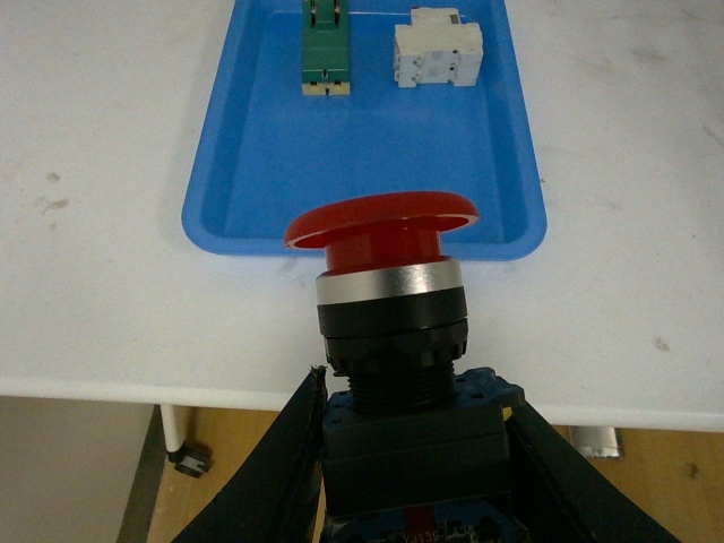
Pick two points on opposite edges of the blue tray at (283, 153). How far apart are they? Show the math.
Physical span ≈ 26.3 cm
Edge pixels: (203, 130), (528, 130)
Apparent span = 528 − 203 = 325 px
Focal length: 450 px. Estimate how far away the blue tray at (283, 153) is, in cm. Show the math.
Depth = focal length × physical span ÷ apparent span = 450 × 26.3 ÷ 325 = 36.4 cm
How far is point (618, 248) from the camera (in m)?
0.353
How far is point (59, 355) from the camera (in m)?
0.315
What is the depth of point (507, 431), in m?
0.080
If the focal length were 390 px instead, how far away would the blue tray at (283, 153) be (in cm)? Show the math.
Depth = focal length × physical span ÷ apparent span = 390 × 26.3 ÷ 325 = 31.6 cm
